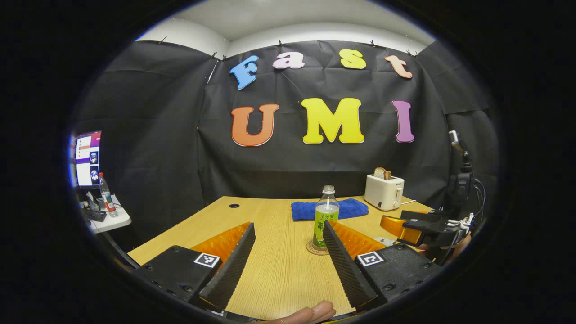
Could you estimate how far the point at column 343, row 249 is from the camera, in inches? Reply in plain English. Answer: That's 3.3 in.
Where along the depth axis is the point at column 400, row 164, counting from the camera, in inches? Reply in plain English. Answer: I'd say 24.6 in.
Okay, the point at column 181, row 93 versus the point at column 300, row 221: which one's closer to the camera? Reply in plain English. Answer: The nearer one is the point at column 300, row 221.
If you stretched a string from the point at column 402, row 195 straight to the point at column 300, row 221, how long would it be, in inches? Reply in plain English. Answer: Just about 25.1 in.
Report the depth value at the point at column 402, row 195. (in inches) Reply in plain English. Answer: It's 24.1 in away.
Estimate depth: the point at column 279, row 174. (in inches) Reply in plain English. Answer: Approximately 29.1 in.
From the camera, how far is the point at column 261, row 170, in inches? Reply in plain English. Answer: Somewhere near 29.5 in.
